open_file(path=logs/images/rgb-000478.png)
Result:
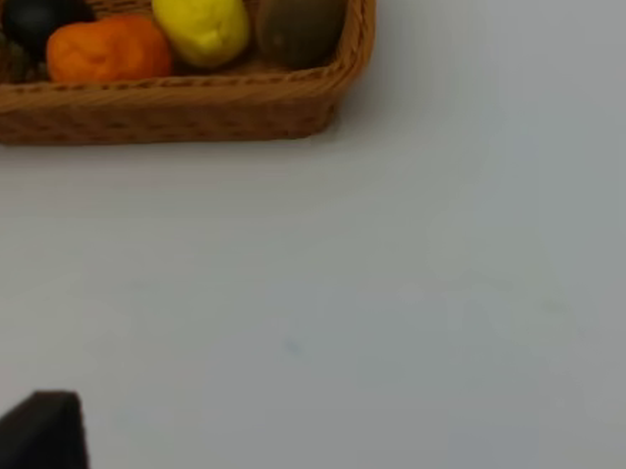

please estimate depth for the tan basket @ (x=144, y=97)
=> It's about 0.491 m away.
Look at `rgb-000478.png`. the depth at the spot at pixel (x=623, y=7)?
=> Roughly 0.598 m.
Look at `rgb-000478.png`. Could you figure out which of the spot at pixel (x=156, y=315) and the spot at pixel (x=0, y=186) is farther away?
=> The spot at pixel (x=0, y=186) is more distant.
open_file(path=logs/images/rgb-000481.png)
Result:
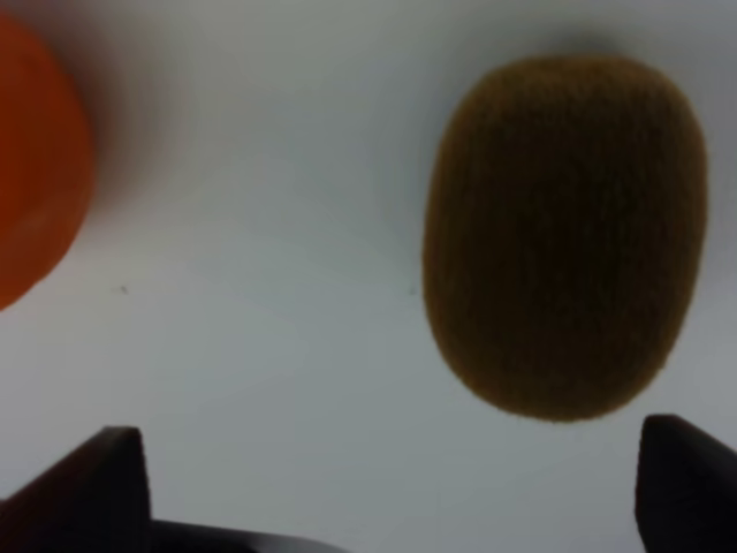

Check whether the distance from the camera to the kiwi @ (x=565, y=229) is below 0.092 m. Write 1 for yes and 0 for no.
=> 0
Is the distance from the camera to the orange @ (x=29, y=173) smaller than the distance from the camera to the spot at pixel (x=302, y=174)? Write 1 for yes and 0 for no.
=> 1
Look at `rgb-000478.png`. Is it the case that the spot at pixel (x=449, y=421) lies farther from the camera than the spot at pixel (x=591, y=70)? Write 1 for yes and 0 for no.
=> 0
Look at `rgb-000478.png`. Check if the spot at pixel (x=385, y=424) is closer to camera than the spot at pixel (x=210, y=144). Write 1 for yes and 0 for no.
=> 1
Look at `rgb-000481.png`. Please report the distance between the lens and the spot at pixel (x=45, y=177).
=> About 0.141 m from the camera.
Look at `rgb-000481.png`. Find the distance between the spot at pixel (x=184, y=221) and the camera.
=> That's 0.188 m.
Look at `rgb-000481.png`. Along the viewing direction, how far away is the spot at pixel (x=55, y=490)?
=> 0.095 m, roughly.
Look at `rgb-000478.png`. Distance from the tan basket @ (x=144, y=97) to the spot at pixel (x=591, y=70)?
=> They're about 0.289 m apart.
